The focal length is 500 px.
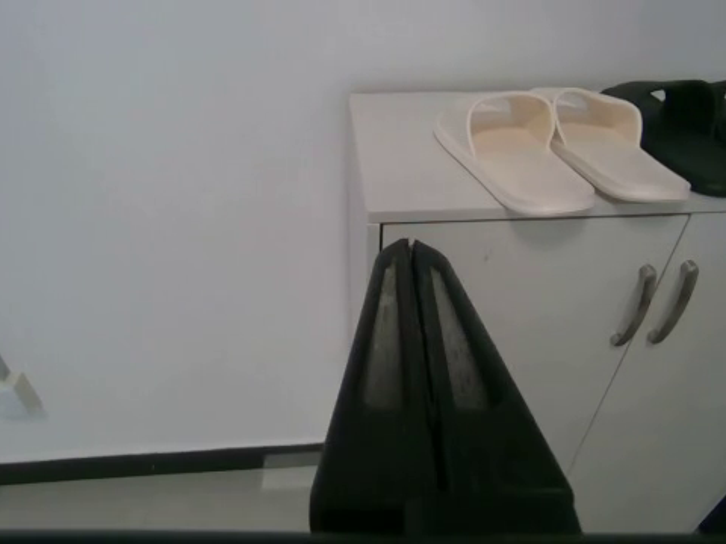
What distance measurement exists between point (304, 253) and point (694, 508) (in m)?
0.67

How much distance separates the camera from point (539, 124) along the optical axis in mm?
413

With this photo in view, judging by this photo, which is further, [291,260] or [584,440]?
[291,260]

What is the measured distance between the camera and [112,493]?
914 mm

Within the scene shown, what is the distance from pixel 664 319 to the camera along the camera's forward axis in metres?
0.44

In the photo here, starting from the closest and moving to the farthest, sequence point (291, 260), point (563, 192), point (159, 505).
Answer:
point (563, 192) → point (291, 260) → point (159, 505)

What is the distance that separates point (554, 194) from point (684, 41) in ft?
1.41

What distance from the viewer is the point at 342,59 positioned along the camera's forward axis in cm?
56.0

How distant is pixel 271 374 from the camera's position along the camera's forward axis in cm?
82.4

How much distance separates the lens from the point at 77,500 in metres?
0.90

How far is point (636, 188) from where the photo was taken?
1.139 feet

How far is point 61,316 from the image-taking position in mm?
716

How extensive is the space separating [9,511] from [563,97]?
3.624 ft

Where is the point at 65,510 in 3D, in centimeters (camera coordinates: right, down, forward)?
(-54.2, 43.5, 89.4)

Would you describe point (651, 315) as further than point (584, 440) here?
No

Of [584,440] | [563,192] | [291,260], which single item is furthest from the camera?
[291,260]

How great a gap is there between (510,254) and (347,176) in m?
0.30

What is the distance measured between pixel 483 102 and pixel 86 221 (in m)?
0.52

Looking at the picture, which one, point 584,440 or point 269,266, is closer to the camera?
point 584,440

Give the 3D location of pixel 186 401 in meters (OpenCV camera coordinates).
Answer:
(-0.302, 0.221, 0.844)

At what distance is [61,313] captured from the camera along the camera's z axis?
712 millimetres

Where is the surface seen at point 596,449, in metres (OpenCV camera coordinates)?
(0.274, 0.208, 0.569)

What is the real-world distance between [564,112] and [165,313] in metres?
0.59
